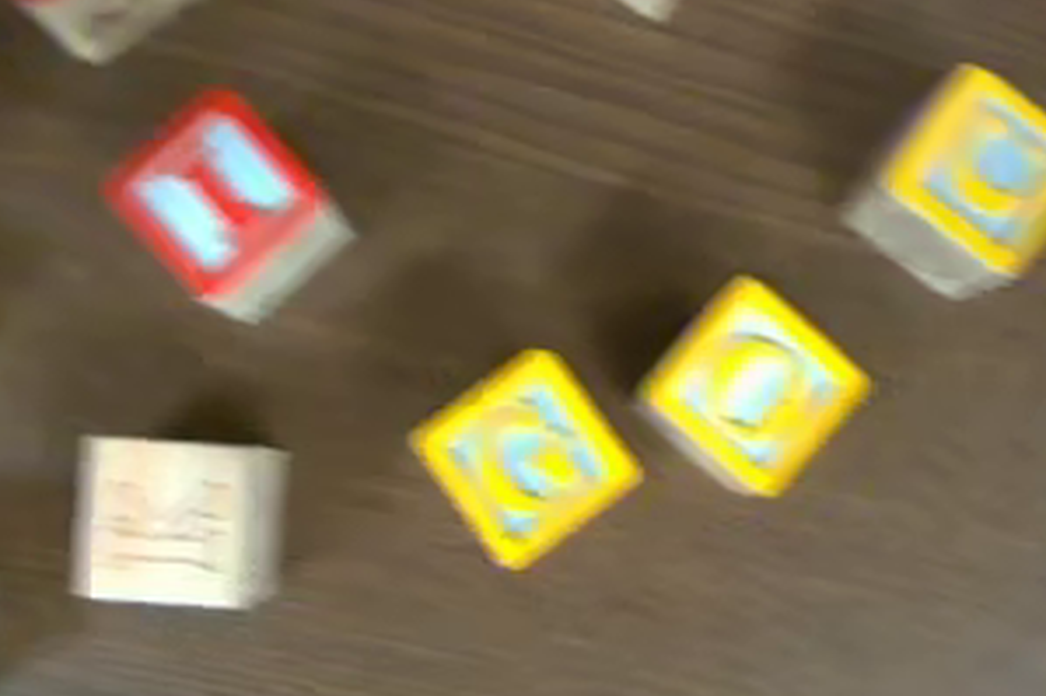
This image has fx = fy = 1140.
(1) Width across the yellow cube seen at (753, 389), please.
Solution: roughly 3.2 cm
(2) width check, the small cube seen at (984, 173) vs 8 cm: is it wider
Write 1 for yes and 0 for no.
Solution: 0
